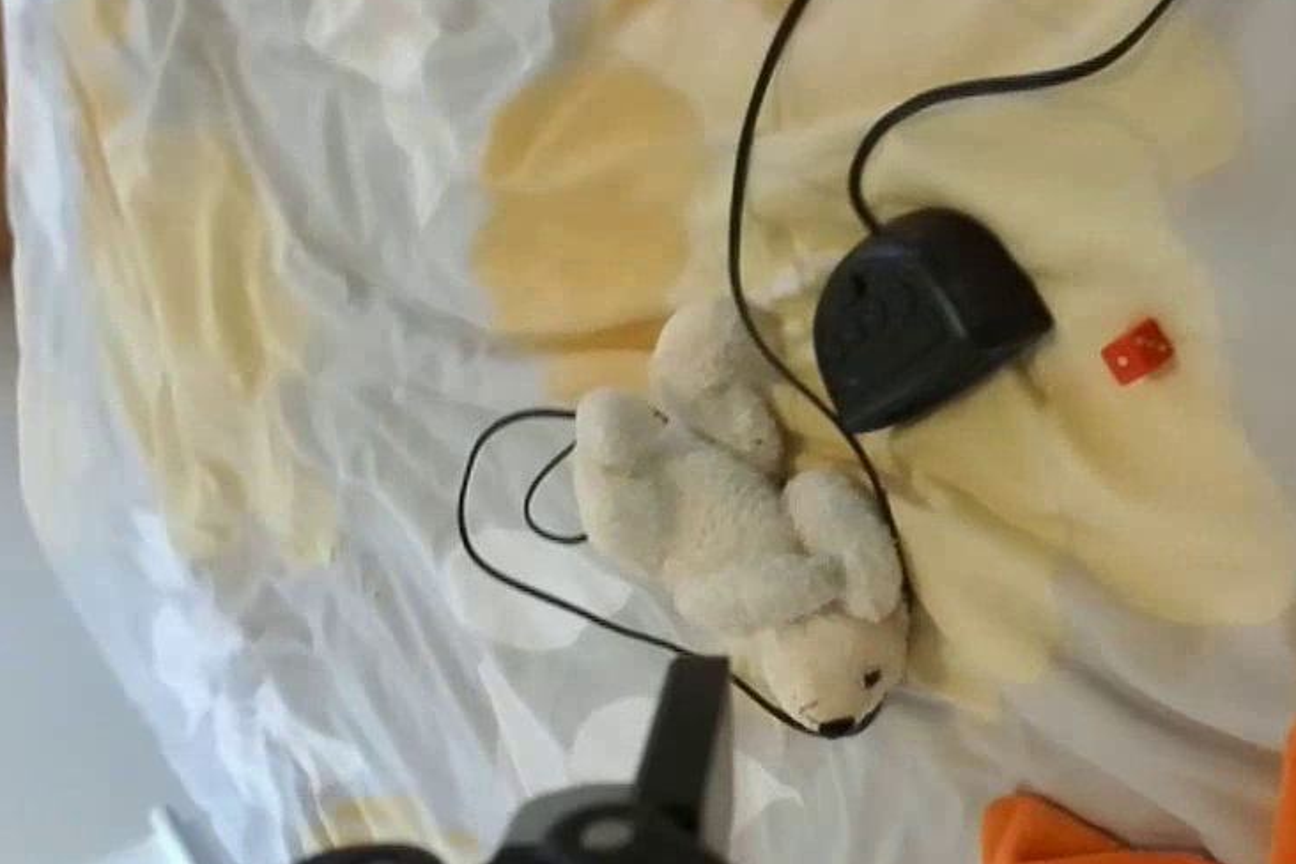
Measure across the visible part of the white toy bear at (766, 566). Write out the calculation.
Real size ≈ 16.3 cm
Edge pixels: (644, 398), (872, 712)
Size in the image = √((872 − 644)² + (712 − 398)²) = 388 px
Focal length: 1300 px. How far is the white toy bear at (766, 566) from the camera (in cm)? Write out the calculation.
Distance = focal length × real size / size in the image = 1300 × 16.3 / 388 = 54.6 cm
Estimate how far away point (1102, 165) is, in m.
0.428
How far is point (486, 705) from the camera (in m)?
0.863
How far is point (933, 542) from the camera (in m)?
0.507
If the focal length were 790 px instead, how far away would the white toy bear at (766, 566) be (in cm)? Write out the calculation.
Distance = focal length × real size / size in the image = 790 × 16.3 / 388 = 33.2 cm
